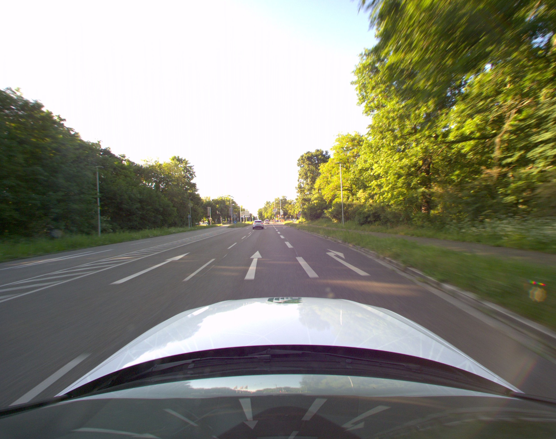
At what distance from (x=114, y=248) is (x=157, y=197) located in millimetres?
26522

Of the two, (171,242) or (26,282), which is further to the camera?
(171,242)

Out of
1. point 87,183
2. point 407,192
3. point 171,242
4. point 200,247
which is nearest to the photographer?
point 200,247

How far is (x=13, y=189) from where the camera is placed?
55.1ft

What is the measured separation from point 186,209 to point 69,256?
4040 cm

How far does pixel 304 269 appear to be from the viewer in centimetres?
633

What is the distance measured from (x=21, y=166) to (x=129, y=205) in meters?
14.1

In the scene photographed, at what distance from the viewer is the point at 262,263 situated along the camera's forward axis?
23.9ft

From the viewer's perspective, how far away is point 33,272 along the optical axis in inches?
277

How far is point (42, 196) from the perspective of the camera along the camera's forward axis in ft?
59.1

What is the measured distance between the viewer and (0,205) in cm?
1543

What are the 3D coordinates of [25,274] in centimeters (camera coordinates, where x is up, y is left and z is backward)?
(-181, 832, -675)

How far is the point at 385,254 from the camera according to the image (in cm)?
758

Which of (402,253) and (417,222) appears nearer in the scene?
(402,253)

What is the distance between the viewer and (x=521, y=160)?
39.4ft

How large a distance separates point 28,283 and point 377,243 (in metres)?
11.3

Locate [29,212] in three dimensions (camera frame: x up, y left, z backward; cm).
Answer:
(44, 2117, -1746)

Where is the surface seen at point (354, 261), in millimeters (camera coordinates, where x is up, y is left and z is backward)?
(-1551, -2632, -7494)

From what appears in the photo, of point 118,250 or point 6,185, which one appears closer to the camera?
point 118,250

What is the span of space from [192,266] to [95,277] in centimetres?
255

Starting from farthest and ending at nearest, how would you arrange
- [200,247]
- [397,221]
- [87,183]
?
[87,183]
[397,221]
[200,247]

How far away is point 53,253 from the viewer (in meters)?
13.6

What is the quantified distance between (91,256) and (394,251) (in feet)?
46.4
